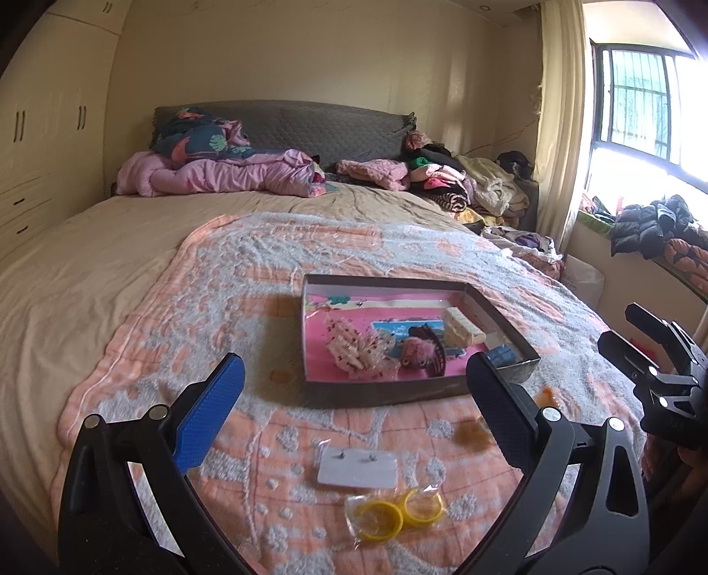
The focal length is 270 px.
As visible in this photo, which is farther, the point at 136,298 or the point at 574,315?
the point at 574,315

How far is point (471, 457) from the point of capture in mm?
209

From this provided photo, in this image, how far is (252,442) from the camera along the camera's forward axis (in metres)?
0.191

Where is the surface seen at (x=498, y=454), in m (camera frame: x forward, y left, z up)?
(0.211, -0.151, -0.179)

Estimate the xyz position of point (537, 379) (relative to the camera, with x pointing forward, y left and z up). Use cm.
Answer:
(30.3, -26.1, -13.8)

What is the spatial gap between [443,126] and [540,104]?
97.4 cm

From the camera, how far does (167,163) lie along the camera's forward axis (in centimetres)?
109.7

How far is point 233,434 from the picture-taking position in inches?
7.59

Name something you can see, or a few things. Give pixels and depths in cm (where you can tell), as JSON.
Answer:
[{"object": "window", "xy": [642, 111]}, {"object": "white earring card", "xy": [356, 469], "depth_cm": 18.7}, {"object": "pink floor", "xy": [318, 347], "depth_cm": 32.7}]

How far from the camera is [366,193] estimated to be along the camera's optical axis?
1.491 m

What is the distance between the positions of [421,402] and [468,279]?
15.78 inches

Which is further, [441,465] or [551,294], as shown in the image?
[551,294]

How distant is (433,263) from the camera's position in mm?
658

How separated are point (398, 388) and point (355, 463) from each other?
86mm

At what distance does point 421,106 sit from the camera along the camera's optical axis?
2.035 m

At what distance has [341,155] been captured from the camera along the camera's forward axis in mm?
1924

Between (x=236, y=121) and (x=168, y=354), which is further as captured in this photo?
(x=236, y=121)

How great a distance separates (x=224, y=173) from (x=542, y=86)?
92.32 inches
